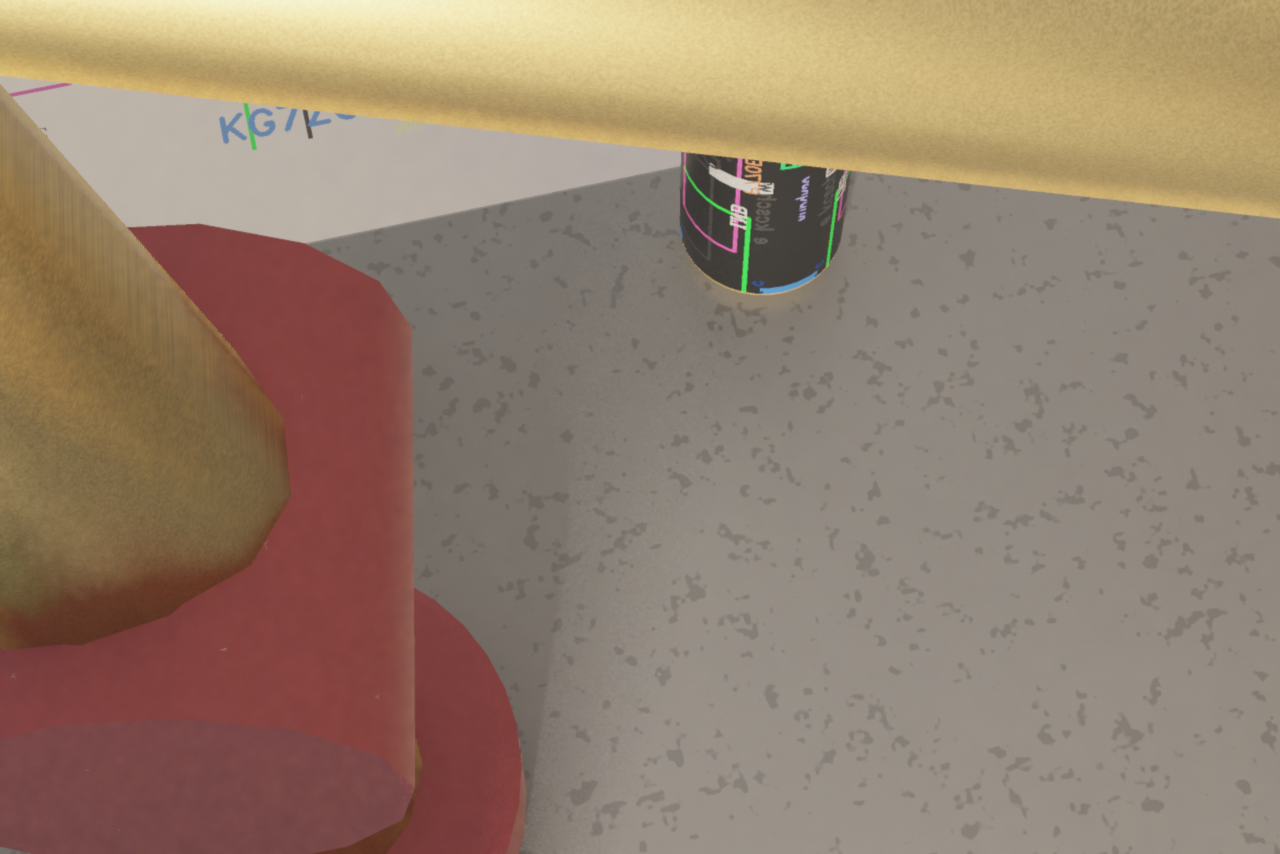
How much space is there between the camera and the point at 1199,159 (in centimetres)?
30.5

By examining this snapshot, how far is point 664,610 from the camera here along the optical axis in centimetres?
69.0

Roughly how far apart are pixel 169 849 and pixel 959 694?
0.264 meters

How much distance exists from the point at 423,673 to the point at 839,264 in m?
0.202

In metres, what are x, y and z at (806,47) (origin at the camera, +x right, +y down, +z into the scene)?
(0.020, -0.047, 0.281)

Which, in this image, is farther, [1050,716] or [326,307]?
[1050,716]

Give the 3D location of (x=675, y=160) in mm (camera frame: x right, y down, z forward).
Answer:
(25, -190, 1632)

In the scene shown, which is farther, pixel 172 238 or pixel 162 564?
pixel 172 238

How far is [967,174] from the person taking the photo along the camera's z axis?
310 millimetres

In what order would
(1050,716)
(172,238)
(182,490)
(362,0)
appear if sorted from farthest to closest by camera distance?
(1050,716) → (172,238) → (182,490) → (362,0)

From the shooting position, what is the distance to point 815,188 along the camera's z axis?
0.684m

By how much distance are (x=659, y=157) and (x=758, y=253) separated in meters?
0.934

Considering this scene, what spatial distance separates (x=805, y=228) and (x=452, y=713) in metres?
0.186

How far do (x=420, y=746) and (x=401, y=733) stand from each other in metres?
0.166

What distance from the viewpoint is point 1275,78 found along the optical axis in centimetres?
29.5

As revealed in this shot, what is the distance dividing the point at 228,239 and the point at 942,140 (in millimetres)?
221

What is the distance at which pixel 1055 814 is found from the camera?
0.661 metres

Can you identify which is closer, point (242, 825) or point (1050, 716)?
point (242, 825)

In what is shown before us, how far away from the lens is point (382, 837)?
60.9 centimetres

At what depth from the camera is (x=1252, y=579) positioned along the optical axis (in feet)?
2.274

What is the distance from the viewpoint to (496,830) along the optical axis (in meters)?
0.624

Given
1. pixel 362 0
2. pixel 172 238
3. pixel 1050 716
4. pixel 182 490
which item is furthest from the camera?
pixel 1050 716

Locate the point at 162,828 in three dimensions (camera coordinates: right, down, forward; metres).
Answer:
(-0.103, 0.086, 0.491)
